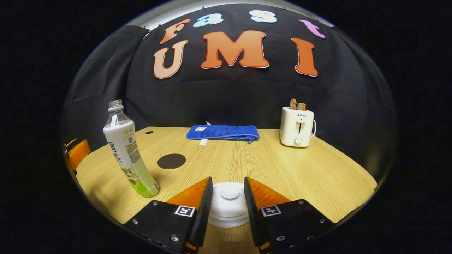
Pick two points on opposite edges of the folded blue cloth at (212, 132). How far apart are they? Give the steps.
Physical size ≈ 35.2 cm
Opposite edges: (186, 133), (258, 132)
Size in the image = √((258 - 186)² + (133 - 132)²) = 72 px
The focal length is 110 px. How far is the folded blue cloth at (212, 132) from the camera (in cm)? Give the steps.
Depth = focal length · physical size / size in the image = 110 · 35.2 / 72 = 53.8 cm
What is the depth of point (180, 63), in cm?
52.2
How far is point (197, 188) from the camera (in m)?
0.112
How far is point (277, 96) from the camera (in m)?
0.558
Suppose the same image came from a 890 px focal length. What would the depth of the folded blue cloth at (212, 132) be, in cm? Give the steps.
Depth = focal length · physical size / size in the image = 890 · 35.2 / 72 = 435.1 cm
